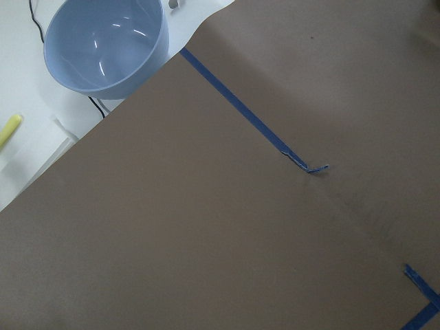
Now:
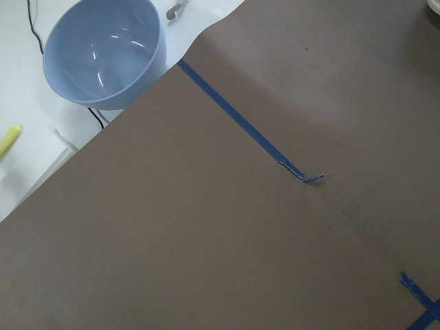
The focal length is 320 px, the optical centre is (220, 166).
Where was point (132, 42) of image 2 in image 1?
[134, 31]
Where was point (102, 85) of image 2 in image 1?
[103, 74]
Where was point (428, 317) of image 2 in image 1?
[432, 309]
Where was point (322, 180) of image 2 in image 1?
[326, 171]
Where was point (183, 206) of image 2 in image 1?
[185, 196]
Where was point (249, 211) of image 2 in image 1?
[251, 201]
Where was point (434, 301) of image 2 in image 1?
[438, 293]
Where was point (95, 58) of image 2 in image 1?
[96, 46]
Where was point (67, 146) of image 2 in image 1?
[67, 136]
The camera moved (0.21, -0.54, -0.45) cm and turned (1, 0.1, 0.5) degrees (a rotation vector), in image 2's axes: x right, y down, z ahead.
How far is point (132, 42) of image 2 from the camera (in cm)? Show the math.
In image 1: (134, 31)
Lens distortion: small
With the camera's turn undone = (134, 31) rotated by (-1, -0.1, -0.5) degrees = (133, 38)
Parallax in y = 38 - 42 = -4 px, too small to triangulate
Depth ≈ 54.5 cm
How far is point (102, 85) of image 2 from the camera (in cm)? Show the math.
In image 1: (103, 74)
Lens distortion: small
With the camera's turn undone = (103, 74) rotated by (-1, -0.1, -0.5) degrees = (102, 81)
Parallax in y = 81 - 85 = -4 px, too small to triangulate
Depth ≈ 54.3 cm
